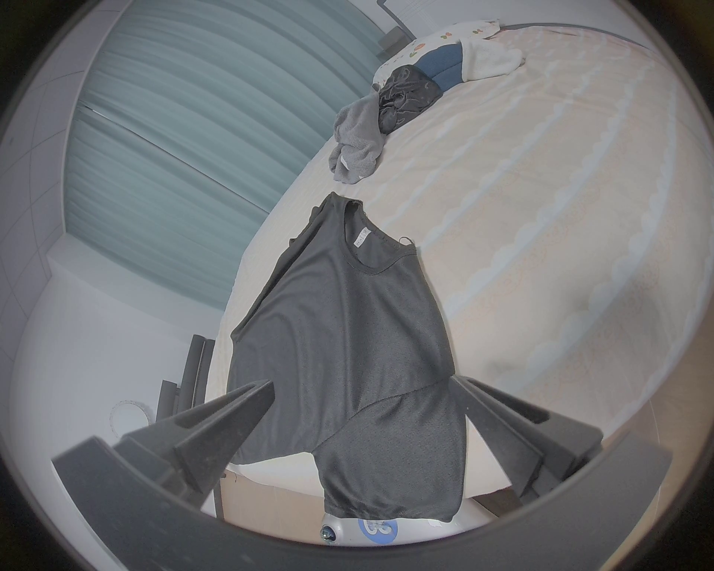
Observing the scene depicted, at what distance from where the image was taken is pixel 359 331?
0.706ft

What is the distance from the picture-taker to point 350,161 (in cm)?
36.1

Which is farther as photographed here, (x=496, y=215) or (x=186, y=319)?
(x=186, y=319)

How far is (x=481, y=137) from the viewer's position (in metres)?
0.192

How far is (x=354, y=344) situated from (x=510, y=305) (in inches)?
6.13

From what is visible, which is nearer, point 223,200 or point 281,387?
point 281,387

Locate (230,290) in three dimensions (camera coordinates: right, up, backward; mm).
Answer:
(-1620, -53, -2202)

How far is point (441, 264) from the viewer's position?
17.8 centimetres

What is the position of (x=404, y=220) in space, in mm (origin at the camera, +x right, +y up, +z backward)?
(61, 85, -240)

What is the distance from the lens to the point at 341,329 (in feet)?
0.772

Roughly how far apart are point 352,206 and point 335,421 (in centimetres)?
32.8

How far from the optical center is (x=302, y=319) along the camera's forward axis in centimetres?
31.1

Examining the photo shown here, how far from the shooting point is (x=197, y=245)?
1670 mm

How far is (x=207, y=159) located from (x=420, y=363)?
6.445 feet

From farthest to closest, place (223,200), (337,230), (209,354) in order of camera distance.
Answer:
(209,354)
(223,200)
(337,230)

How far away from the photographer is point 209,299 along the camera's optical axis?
7.388 feet

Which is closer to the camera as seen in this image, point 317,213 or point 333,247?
point 333,247

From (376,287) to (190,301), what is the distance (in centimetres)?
296.8

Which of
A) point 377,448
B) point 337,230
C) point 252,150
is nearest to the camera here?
point 377,448

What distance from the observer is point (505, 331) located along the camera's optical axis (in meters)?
0.116

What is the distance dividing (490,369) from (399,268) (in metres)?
0.132

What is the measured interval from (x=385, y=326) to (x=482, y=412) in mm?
135

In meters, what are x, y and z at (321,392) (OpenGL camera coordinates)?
(-0.042, -0.128, -0.213)
